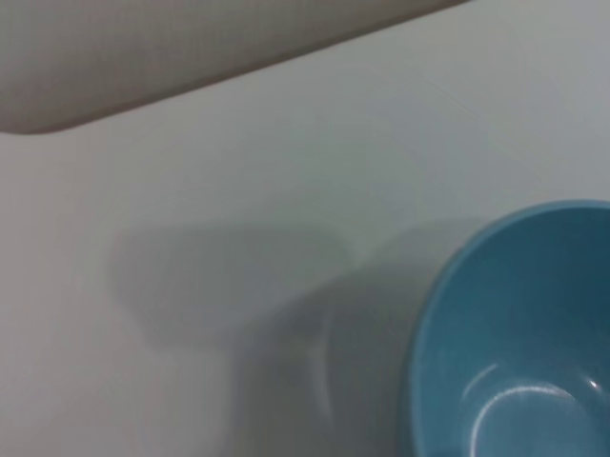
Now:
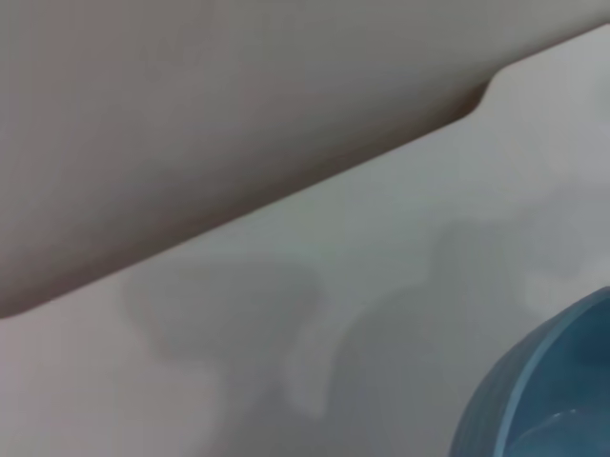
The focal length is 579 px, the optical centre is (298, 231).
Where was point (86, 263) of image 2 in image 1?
[131, 99]
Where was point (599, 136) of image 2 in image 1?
out of view
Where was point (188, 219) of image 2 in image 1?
[242, 65]
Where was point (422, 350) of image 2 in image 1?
[504, 206]
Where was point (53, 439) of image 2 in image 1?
[98, 260]
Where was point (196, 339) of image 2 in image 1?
[255, 175]
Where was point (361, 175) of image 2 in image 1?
[439, 26]
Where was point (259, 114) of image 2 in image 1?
out of view
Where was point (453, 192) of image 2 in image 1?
[540, 51]
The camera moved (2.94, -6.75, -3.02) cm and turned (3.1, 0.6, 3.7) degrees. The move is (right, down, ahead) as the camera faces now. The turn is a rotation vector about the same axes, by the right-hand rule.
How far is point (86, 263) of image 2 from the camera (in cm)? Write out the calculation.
Match in image 1: (131, 99)
Lens distortion: small
With the camera's turn undone = (131, 99) rotated by (-3.1, -0.6, -3.7) degrees = (119, 142)
Shift in y = 142 − 263 = -121 px
Pixels from centre = 142 − 231 = -89 px
Depth = (focal length × move down − pixels from centre × move ahead) ÷ shift = (579 × (-6.75) − (-89) × (-3.02)) ÷ (-121) = (-3908.25 − 268.78) ÷ (-121) = -4177.03 ÷ (-121) = 34.5 cm
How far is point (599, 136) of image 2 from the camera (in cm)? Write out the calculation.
Match in image 1: out of view, so can't triangulate
Estimated depth ≈ 40.0 cm
